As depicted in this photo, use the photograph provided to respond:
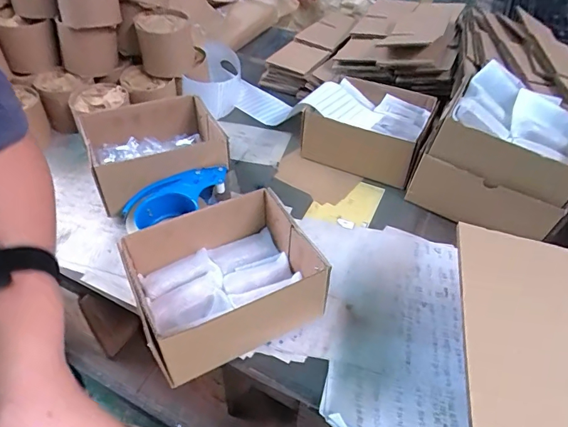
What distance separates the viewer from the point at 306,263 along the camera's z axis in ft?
1.52

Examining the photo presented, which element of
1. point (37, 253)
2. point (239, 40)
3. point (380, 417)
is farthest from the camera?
point (239, 40)

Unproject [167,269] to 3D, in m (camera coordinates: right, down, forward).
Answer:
(-0.139, 0.066, 0.503)

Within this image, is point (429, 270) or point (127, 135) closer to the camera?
point (429, 270)

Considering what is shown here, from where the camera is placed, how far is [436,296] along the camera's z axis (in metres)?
0.53

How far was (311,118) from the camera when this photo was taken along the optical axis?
0.67 metres

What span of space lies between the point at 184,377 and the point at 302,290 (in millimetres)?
146

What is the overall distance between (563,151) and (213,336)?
51.8 cm

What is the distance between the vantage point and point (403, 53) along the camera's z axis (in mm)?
691

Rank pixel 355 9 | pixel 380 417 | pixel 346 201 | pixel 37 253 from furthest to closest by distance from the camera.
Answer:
1. pixel 355 9
2. pixel 346 201
3. pixel 380 417
4. pixel 37 253

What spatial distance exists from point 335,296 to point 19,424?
353mm

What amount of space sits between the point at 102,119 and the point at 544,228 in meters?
0.65

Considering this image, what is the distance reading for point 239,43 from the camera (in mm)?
1039

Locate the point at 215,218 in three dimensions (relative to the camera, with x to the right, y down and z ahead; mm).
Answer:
(-81, 6, 494)

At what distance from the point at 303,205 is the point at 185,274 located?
0.748 ft

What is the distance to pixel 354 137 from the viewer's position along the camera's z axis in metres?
0.64

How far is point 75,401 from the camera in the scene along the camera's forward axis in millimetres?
249

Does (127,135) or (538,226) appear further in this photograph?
(127,135)

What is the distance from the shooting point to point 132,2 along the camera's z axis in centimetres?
71.5

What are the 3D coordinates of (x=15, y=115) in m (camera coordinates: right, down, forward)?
(-0.195, -0.071, 0.305)

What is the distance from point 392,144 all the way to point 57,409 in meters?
0.52

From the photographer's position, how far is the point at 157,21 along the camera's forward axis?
0.73m

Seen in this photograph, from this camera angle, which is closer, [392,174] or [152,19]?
[392,174]
